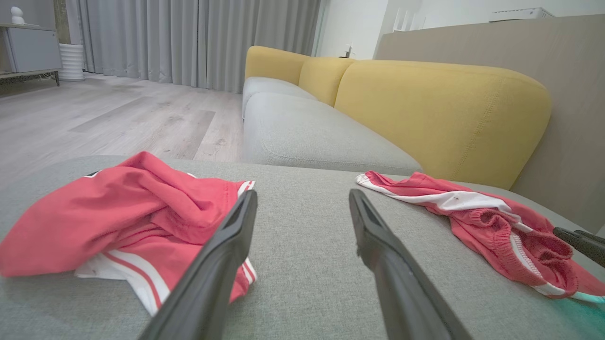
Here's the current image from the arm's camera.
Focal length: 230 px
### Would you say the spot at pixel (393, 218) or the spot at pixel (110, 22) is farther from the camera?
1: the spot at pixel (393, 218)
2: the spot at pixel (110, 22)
2

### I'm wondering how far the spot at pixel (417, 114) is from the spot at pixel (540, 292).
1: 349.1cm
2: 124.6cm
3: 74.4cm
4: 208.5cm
3

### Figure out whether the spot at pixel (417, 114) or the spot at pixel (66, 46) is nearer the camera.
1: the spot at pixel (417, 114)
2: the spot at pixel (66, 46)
1

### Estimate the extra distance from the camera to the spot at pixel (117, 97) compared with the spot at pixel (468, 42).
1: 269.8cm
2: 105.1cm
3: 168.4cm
2

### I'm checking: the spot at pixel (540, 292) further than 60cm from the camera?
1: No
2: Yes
1

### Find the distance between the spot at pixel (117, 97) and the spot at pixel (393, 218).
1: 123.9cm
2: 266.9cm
2

